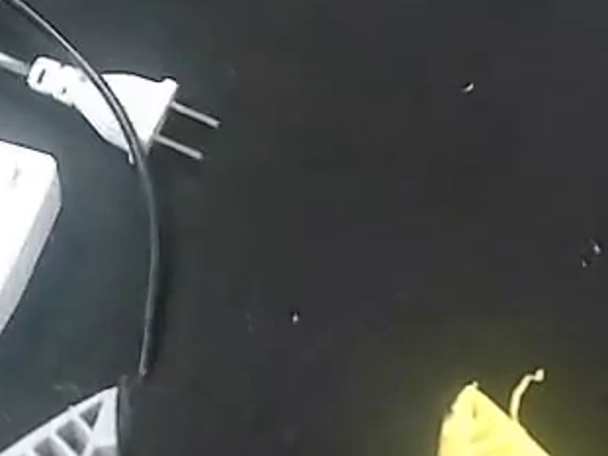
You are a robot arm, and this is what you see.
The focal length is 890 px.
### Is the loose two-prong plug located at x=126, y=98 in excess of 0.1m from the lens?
Yes.

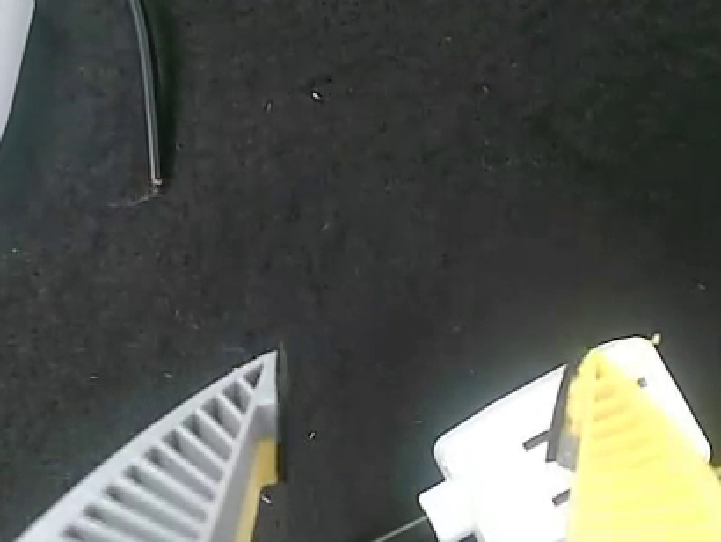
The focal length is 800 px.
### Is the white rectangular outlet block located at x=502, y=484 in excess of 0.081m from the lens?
Yes.

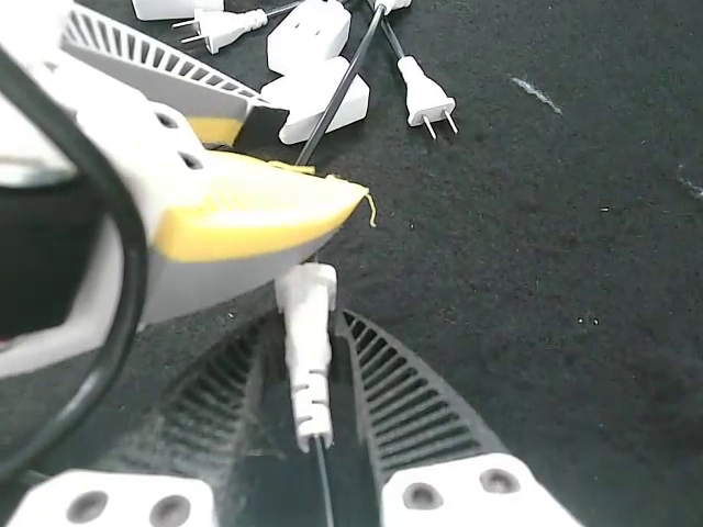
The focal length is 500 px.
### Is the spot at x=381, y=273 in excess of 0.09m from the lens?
Yes.

